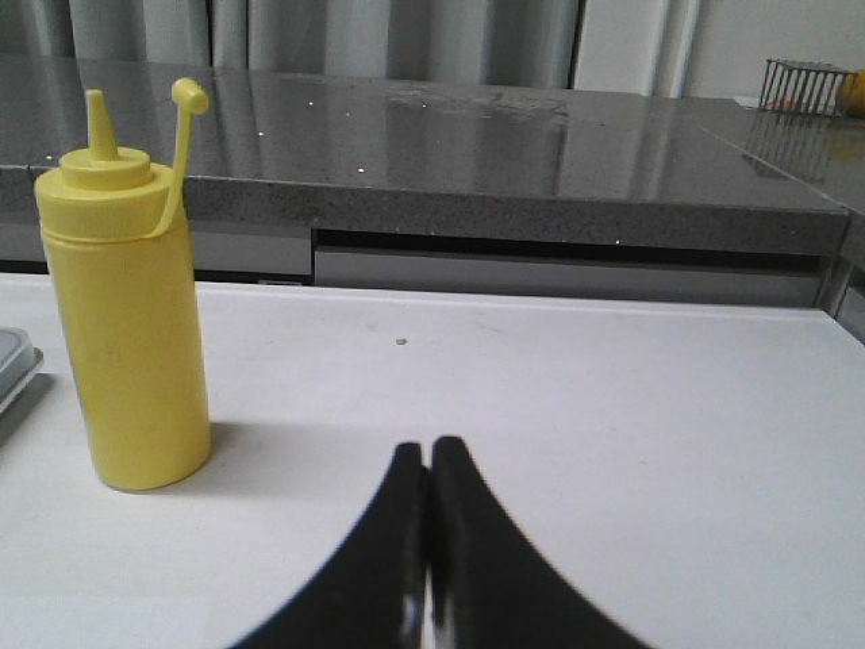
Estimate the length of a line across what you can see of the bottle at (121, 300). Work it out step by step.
Actual size ≈ 17.5 cm
Endpoints: (121, 148), (123, 490)
Apparent size = √((123 - 121)² + (490 - 148)²) = 342 px
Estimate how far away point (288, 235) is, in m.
0.584
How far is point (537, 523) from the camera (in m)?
0.352
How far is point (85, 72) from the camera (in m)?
0.954
